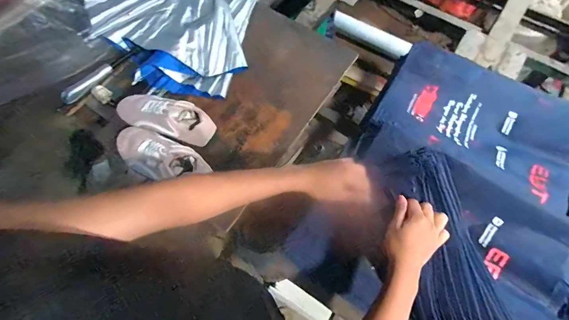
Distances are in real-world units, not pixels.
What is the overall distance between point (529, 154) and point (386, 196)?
0.333 meters

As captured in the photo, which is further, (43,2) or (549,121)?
(43,2)

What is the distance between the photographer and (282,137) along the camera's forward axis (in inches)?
29.77

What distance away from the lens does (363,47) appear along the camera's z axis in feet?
5.822

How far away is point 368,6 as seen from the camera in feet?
6.197

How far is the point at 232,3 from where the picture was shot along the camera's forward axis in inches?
34.29

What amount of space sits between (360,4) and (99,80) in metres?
1.607

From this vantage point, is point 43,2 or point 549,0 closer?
point 43,2

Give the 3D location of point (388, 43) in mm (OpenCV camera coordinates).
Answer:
(648, -724, 1906)

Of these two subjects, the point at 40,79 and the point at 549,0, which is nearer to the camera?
the point at 40,79

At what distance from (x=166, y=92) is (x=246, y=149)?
0.262 m

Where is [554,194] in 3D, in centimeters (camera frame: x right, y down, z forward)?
(52.2, 6.6, 59.4)

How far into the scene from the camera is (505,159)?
2.136 ft

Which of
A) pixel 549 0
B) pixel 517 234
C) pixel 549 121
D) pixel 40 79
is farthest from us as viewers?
pixel 549 0

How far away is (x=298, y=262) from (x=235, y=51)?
1.796 ft

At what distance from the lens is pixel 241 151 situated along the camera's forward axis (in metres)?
0.734

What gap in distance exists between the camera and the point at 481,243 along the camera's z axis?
577 millimetres

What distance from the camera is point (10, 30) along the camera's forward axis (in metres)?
0.738

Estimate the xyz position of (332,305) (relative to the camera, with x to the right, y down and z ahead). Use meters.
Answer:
(0.096, 0.291, 0.618)

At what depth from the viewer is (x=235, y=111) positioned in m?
0.782

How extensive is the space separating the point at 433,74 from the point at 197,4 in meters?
0.652

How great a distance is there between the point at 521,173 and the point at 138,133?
826mm

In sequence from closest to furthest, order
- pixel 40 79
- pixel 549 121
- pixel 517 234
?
1. pixel 517 234
2. pixel 549 121
3. pixel 40 79
